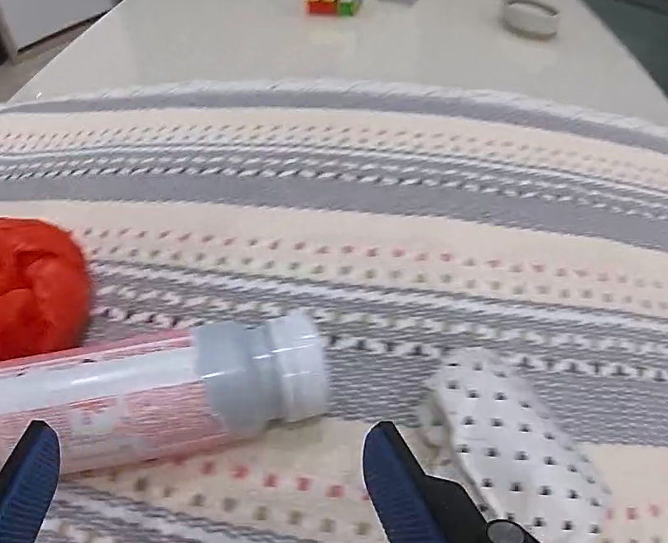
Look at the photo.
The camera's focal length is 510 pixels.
<question>Find the crumpled red plastic bag and give the pixel. Don't guess: give "null" if it isn't shown.</question>
<answer>(2, 290)</answer>
<question>Tell me the distance from the camera to the spot at pixel (476, 200). Round it. Don't use digits.</question>
<answer>twenty-nine centimetres</answer>
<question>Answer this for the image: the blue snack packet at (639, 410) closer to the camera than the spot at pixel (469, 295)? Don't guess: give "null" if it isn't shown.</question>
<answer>null</answer>
<question>Point to the striped cloth. Don't guess: give "null" if it isn't shown.</question>
<answer>(300, 232)</answer>
<question>Where in the image can you see a spotted paper packet? Don't guess: give "null" if it isn't shown.</question>
<answer>(516, 447)</answer>
